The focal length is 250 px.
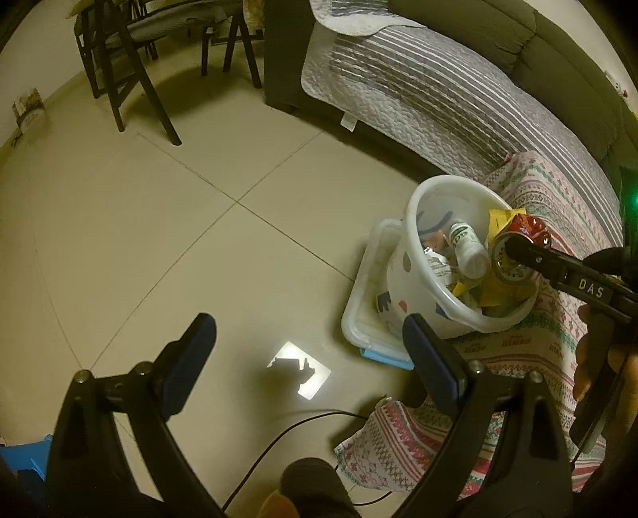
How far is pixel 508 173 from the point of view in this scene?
1.189 feet

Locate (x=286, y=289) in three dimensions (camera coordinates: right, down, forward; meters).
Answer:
(-0.046, 0.078, 0.485)

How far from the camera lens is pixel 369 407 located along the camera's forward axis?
392 millimetres

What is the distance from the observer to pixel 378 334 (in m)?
0.332

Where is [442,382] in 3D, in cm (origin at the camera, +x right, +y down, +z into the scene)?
(4.7, 4.7, 6.9)

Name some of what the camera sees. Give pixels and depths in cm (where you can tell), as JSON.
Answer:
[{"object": "white plastic bin", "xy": [420, 257], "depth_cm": 19.4}, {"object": "black cable", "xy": [282, 434]}, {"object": "yellow wrapper", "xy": [499, 223], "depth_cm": 23.2}, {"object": "can", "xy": [504, 267]}, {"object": "white bottle", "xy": [469, 249], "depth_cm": 21.9}]

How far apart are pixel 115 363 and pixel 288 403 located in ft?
1.262

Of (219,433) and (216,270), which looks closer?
(219,433)

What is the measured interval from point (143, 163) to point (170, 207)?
0.808ft

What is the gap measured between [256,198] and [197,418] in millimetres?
506

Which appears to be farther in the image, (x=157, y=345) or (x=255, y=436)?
(x=157, y=345)

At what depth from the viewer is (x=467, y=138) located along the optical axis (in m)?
0.432

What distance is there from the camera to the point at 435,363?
76 millimetres

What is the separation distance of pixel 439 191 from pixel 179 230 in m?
0.532

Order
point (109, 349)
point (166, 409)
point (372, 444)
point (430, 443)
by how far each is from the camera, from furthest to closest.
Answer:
1. point (109, 349)
2. point (372, 444)
3. point (430, 443)
4. point (166, 409)

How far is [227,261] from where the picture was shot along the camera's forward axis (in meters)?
0.499

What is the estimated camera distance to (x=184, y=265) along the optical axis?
19.05 inches

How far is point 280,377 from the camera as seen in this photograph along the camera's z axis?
408 mm
